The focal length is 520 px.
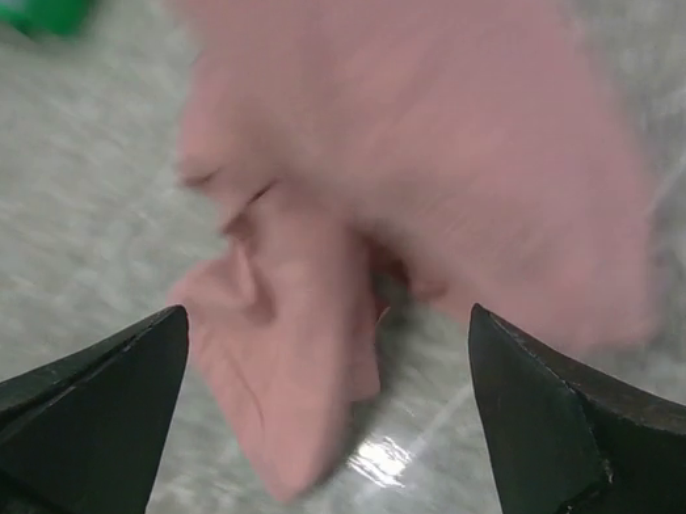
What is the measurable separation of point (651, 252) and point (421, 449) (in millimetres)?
173

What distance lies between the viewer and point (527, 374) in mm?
100

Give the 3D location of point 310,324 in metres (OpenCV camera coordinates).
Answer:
(-0.019, 0.040, 0.302)

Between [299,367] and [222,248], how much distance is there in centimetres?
12.4

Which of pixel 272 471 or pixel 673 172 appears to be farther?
pixel 272 471

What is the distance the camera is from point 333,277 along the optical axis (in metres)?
0.294

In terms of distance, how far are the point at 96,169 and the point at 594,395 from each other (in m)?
0.464

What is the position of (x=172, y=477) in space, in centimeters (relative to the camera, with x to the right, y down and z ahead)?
(-12.1, 15.7, 36.3)

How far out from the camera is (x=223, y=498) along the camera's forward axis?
34.6 cm

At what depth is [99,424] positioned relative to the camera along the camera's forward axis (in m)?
0.098

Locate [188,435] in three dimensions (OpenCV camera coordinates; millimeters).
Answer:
(-110, 127, 366)

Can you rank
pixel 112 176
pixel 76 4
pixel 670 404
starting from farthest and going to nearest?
pixel 76 4 → pixel 112 176 → pixel 670 404

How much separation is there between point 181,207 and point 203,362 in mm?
127

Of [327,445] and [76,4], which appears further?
[76,4]

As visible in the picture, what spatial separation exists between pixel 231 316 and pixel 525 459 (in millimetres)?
267

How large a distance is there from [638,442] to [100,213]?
0.456m

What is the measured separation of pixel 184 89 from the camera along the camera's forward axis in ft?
1.435

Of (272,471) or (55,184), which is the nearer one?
(272,471)

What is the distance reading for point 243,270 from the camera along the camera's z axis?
1.095ft

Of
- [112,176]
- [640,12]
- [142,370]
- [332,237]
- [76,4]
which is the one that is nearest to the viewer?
[142,370]

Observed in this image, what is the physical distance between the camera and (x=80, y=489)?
91 mm

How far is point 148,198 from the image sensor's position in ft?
1.394

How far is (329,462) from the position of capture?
0.317 meters
